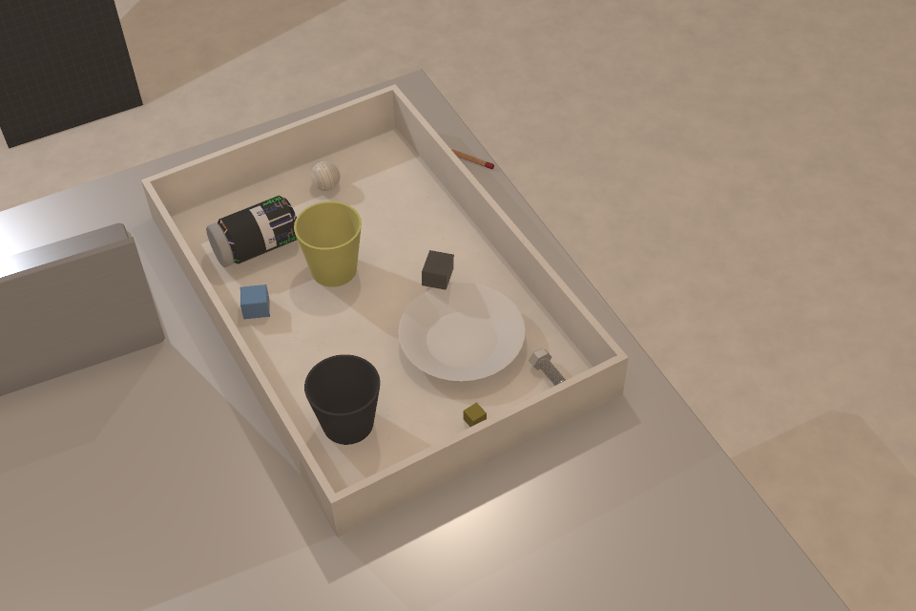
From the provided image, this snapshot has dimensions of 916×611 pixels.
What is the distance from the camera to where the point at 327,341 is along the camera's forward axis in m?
1.569

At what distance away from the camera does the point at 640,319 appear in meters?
2.464

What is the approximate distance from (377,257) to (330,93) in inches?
54.05

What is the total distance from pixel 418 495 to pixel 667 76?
182.5 centimetres

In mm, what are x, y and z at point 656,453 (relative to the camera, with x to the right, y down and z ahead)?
(240, 179, 1452)

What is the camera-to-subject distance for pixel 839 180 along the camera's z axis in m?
2.717

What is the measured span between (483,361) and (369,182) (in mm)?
372

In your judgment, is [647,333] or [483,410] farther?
[647,333]

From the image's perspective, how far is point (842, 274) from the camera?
2534 millimetres

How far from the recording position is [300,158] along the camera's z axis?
1.782 metres

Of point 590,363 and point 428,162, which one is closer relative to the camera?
point 590,363

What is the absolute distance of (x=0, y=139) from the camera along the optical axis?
9.362ft

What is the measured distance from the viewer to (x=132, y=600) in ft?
4.390

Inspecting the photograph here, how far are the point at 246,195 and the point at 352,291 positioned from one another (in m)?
0.250

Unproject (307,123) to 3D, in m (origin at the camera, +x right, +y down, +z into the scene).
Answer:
(-0.218, -0.264, 1.744)

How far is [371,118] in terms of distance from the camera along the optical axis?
180.3 cm

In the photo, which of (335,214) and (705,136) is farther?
(705,136)
